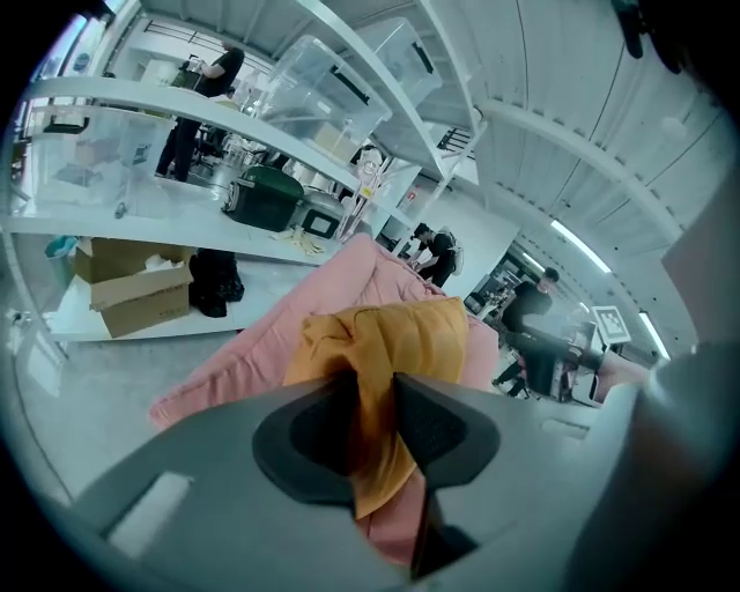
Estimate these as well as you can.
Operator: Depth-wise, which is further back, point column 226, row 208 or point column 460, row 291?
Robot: Point column 460, row 291 is more distant.
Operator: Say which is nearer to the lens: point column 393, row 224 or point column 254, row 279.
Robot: Point column 254, row 279, I think.
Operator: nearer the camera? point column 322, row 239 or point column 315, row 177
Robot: That would be point column 322, row 239.
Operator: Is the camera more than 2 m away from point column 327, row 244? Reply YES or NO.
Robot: NO.
